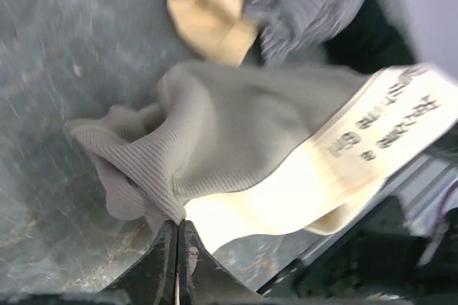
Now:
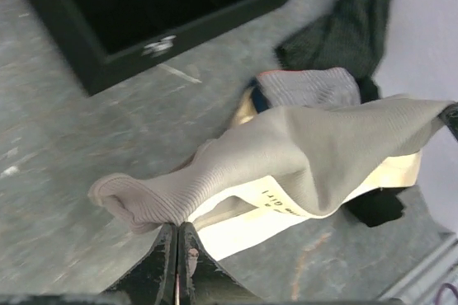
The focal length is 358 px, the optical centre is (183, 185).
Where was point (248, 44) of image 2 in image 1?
out of view
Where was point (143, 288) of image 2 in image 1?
on the gripper
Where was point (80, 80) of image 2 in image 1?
out of view
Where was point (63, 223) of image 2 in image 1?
out of view
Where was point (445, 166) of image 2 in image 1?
[456, 38]
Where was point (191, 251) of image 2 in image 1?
on the gripper
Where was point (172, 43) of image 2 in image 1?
out of view
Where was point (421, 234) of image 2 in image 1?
hidden
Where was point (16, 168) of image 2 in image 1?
out of view
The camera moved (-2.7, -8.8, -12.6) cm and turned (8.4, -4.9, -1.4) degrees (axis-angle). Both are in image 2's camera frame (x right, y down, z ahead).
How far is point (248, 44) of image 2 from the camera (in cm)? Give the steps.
Match in image 1: out of view, so can't triangulate
Depth by eye ~ 49.2 cm
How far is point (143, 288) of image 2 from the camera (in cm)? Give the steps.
Match in image 1: it moves with the camera, so can't triangulate
Depth by eye ~ 8.1 cm
